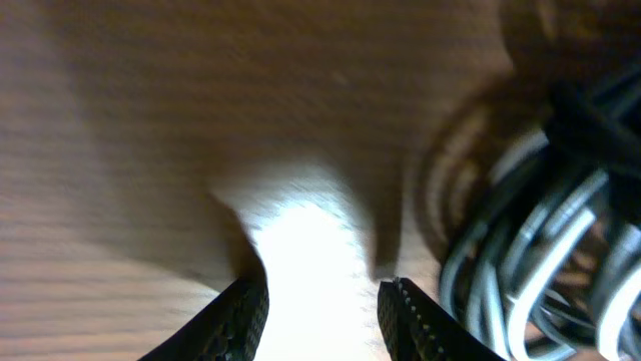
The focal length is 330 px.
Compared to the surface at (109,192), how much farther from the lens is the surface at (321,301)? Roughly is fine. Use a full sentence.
Taking the surface at (109,192) as the reference, the surface at (321,301) is farther away by 29 millimetres.
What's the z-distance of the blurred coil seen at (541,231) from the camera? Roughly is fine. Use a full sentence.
Relative to the camera, the blurred coil seen at (541,231) sits at a depth of 78 millimetres.
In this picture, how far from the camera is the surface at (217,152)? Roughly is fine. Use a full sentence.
The surface at (217,152) sits 72 millimetres from the camera.
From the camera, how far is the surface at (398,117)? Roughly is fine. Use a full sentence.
The surface at (398,117) appears at a camera distance of 74 millimetres.
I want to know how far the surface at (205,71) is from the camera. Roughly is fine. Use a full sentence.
The surface at (205,71) lies at roughly 63 millimetres from the camera.
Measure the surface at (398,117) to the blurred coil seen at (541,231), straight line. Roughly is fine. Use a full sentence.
The direct distance between the surface at (398,117) and the blurred coil seen at (541,231) works out to 44 millimetres.
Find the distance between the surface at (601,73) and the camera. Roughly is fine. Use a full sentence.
The camera sees the surface at (601,73) at a depth of 77 millimetres.
